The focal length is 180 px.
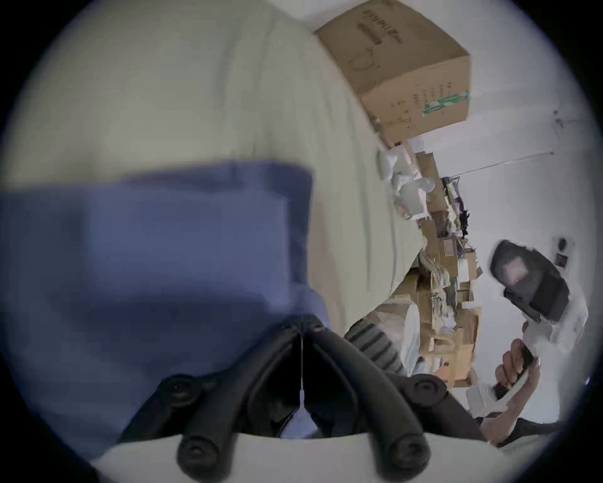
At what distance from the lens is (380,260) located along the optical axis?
11.66 inches

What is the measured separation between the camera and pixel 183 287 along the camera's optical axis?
0.318 ft

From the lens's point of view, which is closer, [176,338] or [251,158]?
[176,338]

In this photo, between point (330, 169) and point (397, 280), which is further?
point (397, 280)

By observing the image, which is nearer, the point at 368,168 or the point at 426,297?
the point at 368,168

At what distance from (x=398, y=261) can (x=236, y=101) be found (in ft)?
1.404

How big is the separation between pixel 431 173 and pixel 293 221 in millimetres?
1650

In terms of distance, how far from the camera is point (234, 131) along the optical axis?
11.8 cm

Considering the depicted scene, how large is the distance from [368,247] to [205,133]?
0.826ft

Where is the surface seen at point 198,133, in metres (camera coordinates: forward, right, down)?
(0.096, -0.072, -0.076)

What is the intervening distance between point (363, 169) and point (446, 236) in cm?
142.2

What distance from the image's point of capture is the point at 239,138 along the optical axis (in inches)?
4.77

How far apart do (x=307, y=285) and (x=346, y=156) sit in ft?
0.710

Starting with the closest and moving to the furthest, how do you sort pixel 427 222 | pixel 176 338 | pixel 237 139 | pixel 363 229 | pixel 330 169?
pixel 176 338 < pixel 237 139 < pixel 330 169 < pixel 363 229 < pixel 427 222

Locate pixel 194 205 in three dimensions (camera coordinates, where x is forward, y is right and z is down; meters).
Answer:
(0.108, -0.074, -0.025)

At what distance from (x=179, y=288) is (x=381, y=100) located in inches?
31.10

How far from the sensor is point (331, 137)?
23.6cm

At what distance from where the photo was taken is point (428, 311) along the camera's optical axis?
890 mm

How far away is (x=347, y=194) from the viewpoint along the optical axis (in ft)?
0.780

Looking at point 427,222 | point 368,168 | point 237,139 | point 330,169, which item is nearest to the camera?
point 237,139

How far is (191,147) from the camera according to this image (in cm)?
9.3

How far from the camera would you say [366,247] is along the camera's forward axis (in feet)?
0.846

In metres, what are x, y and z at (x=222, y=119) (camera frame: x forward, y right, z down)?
(0.111, -0.062, -0.097)
